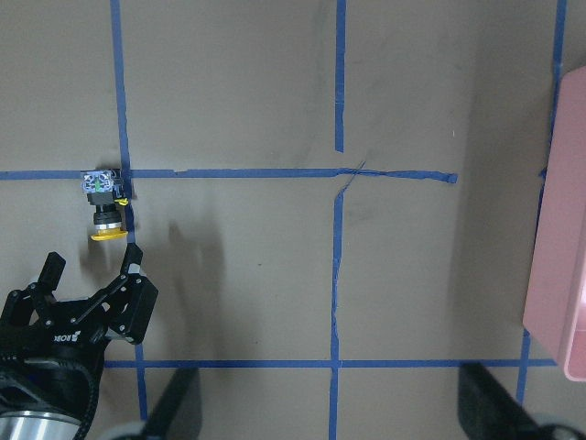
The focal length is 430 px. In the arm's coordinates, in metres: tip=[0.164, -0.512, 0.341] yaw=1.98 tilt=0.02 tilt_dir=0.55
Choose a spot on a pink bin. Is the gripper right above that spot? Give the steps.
Pink bin: pixel (554, 318)
Spot straight below the gripper: (306, 235)
Offset right in the image ≈ 0.255 m
Offset up in the image ≈ -0.085 m
Image right, in the arm's axes = (cos(yaw), sin(yaw)) = (cos(1.98), sin(1.98)) = (-0.398, 0.917)
Image up, in the arm's axes = (-sin(yaw), cos(yaw)) = (-0.917, -0.398)
Move = offset right × image right + offset up × image up = 0.255 × (-0.398, 0.917) + (-0.085) × (-0.917, -0.398) = (-0.024, 0.268) m
New position = tip + move = (0.164, -0.512) + (-0.024, 0.268) = (0.140, -0.244) m
Distance to move = √((-0.024)² + 0.268²) = 0.269 m
Lined up (within 0.02 m)? 0.269 ≥ 0.02, so no
